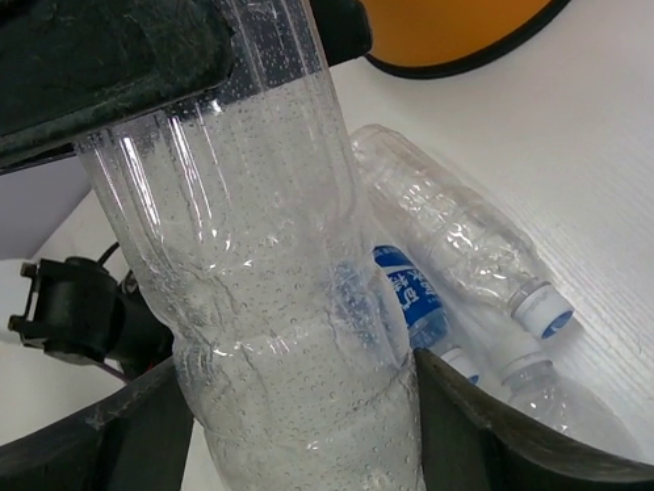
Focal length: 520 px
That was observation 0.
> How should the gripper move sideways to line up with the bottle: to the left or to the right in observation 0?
right
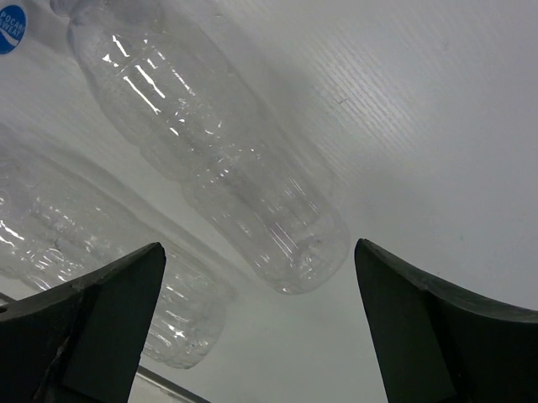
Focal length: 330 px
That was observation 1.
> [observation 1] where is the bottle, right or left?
left
